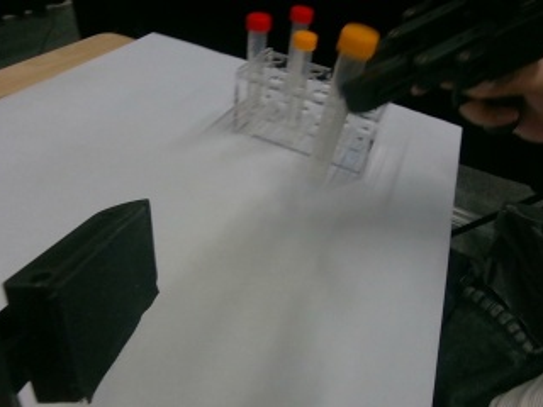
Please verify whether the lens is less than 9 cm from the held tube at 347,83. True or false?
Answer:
false
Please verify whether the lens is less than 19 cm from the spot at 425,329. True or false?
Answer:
false
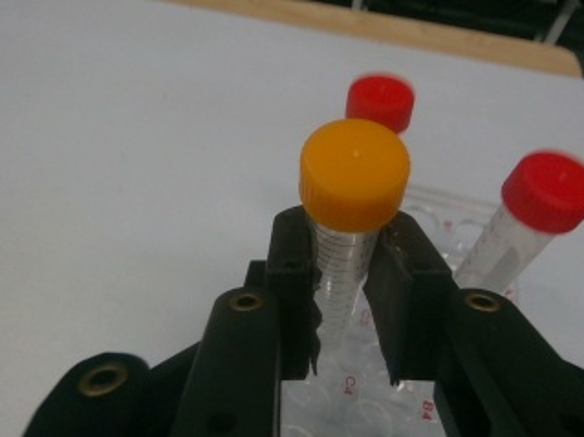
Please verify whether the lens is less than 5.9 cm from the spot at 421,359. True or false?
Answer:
false
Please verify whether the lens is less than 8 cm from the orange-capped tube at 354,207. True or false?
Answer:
true
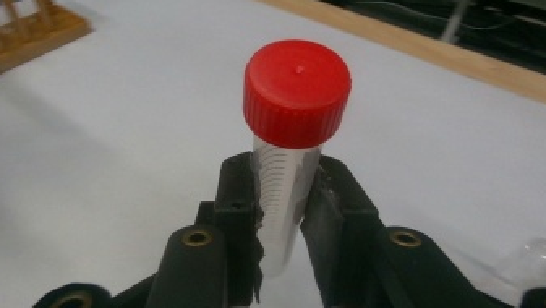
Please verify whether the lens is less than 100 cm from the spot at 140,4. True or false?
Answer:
true
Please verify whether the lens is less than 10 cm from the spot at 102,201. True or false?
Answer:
false
